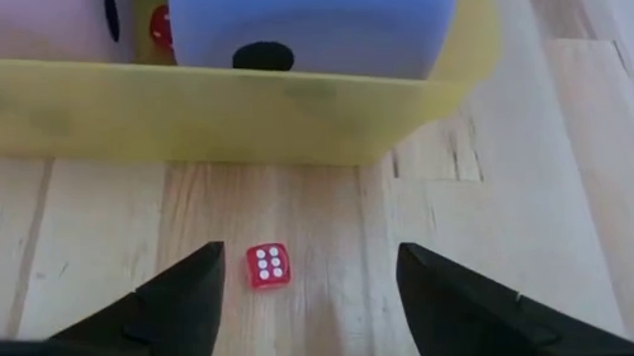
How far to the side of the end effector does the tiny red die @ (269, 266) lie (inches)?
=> Approximately 0.5 inches to the left.
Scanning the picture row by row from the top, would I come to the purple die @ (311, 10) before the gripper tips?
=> Yes.
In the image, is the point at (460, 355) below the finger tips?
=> Yes.
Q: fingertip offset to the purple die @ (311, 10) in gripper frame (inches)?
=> The move is 0.1 inches to the left, 2.4 inches up and 0.5 inches forward.
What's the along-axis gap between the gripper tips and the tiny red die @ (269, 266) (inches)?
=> 1.0 inches from the fingertips.
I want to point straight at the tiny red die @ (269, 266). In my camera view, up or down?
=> Needs to go down.
